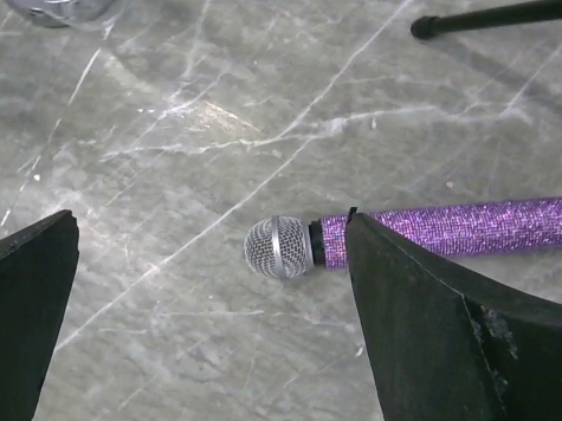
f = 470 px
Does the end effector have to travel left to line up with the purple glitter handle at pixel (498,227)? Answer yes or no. no
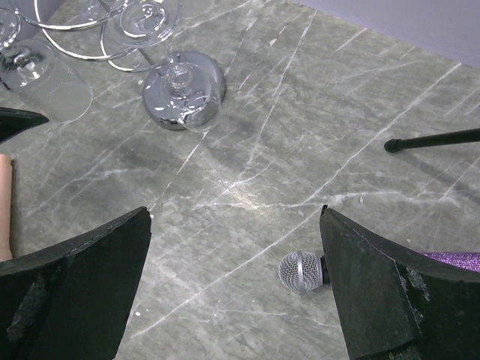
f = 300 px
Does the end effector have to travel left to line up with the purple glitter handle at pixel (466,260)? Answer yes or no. no
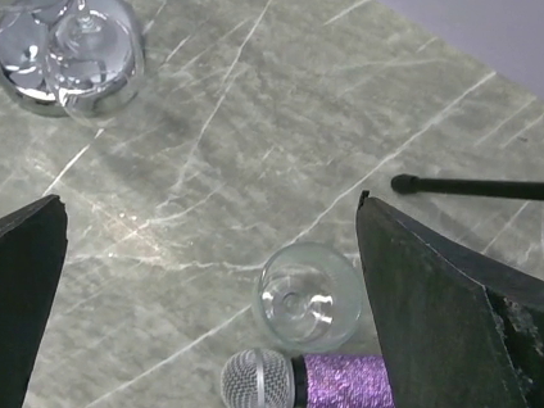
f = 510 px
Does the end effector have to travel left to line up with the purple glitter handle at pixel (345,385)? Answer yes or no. no
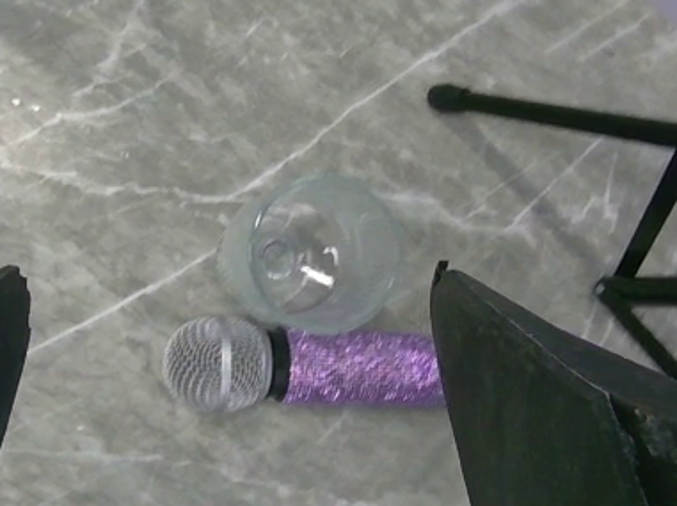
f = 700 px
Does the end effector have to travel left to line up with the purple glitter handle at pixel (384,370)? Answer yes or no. no
